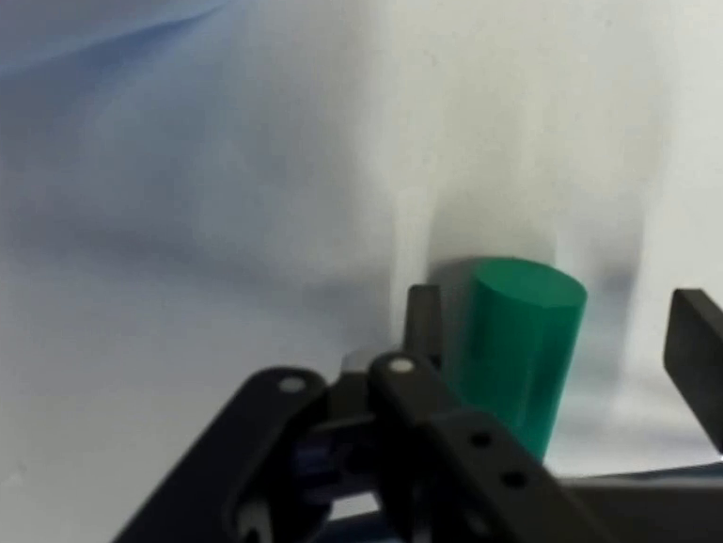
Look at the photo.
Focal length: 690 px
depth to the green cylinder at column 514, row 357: 16 cm
